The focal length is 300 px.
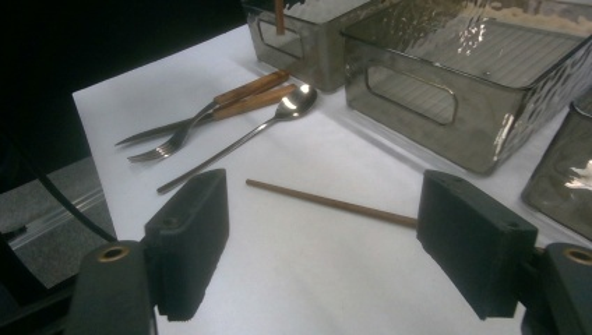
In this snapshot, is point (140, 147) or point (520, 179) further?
point (140, 147)

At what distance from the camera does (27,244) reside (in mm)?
1108

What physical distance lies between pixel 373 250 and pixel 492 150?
0.107 meters

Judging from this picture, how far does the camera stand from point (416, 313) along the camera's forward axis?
169 mm

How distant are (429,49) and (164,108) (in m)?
0.326

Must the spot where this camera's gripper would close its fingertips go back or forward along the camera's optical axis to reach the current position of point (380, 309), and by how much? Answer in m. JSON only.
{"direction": "forward", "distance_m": 0.061}

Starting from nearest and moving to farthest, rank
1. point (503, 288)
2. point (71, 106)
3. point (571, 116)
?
point (503, 288), point (571, 116), point (71, 106)

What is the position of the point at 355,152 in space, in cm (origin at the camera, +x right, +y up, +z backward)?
(5.2, 1.3, -26.5)

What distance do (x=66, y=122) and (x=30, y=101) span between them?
119 mm

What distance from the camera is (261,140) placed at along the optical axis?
297 mm

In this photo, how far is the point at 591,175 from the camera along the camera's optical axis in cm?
16.1

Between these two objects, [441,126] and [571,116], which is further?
[441,126]

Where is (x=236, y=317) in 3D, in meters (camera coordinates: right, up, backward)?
(-0.035, -0.090, -0.182)

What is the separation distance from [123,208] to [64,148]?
1.199m

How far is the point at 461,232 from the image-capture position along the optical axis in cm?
8.1

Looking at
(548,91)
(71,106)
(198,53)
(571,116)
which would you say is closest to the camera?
(571,116)

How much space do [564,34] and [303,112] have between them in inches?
12.18

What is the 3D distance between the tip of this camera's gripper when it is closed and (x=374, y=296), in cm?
10.3

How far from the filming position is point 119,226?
247 millimetres

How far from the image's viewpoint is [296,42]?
12.70 inches

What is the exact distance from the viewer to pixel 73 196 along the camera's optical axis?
121.2 centimetres

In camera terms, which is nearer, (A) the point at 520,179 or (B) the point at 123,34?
(A) the point at 520,179

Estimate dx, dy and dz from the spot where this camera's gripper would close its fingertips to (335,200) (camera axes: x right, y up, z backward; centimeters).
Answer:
(2.2, -1.8, -11.7)

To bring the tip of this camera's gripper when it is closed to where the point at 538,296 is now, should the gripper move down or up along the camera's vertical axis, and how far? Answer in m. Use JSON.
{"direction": "down", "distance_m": 0.020}

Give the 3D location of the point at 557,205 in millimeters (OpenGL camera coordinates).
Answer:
(161, -24, -185)

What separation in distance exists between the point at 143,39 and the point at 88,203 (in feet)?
2.237

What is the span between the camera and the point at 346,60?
273 mm
